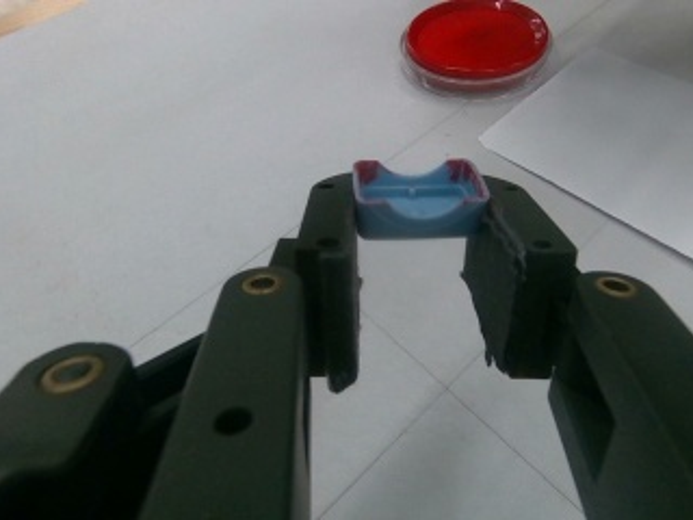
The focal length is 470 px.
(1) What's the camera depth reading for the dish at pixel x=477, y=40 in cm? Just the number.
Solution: 24.1
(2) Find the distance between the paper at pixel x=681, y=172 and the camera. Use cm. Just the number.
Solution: 18.6
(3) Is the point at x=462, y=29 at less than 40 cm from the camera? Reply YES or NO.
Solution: YES
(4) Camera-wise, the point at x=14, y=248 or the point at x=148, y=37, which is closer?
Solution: point at x=14, y=248
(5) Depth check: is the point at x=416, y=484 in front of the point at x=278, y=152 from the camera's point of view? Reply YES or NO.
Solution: YES
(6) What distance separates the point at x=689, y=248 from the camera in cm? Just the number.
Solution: 16.4
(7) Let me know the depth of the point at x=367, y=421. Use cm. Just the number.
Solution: 14.4
